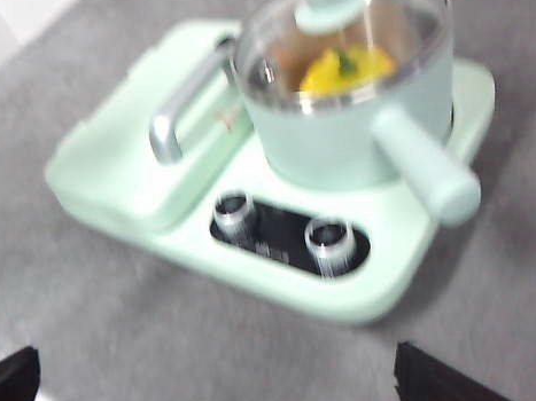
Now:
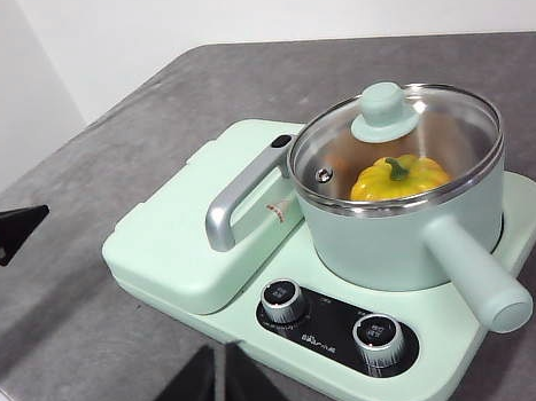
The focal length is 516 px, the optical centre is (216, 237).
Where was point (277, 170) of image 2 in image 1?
[221, 73]
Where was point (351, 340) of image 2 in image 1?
[304, 248]
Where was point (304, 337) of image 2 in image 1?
[258, 249]
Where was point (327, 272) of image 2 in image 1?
[279, 178]
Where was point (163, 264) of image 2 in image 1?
[108, 185]
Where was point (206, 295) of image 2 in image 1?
[154, 213]
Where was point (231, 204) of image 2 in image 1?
[174, 113]
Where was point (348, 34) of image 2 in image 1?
out of view
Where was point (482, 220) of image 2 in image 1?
[431, 110]
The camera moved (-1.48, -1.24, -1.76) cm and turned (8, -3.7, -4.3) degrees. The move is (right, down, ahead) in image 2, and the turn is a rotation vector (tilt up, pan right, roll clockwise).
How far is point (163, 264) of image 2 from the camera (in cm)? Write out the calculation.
In image 1: (108, 185)
Lens distortion: small
Corrected for the turn = (108, 185) rotated by (-8, 3.7, 4.3) degrees = (144, 251)
Disparity in x = 144 - 163 = -19 px
Pixels from centre = 144 - 216 = -72 px
Depth = (focal length * move right - pixels from centre * move ahead) / disparity = (516 * (-1.48) - (-72) * (-1.76)) / (-19) = (-763.68 - 126.72) / (-19) = -890.4 / (-19) = 46.9 cm
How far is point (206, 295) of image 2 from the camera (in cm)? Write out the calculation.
In image 1: (154, 213)
Lens distortion: small
Corrected for the turn = (154, 213) rotated by (-8, 3.7, 4.3) degrees = (187, 282)
Disparity in x = 187 - 206 = -19 px
Pixels from centre = 187 - 216 = -29 px
Depth = (focal length * move right - pixels from centre * move ahead) / disparity = (516 * (-1.48) - (-29) * (-1.76)) / (-19) = (-763.68 - 51.04) / (-19) = -814.72 / (-19) = 42.9 cm
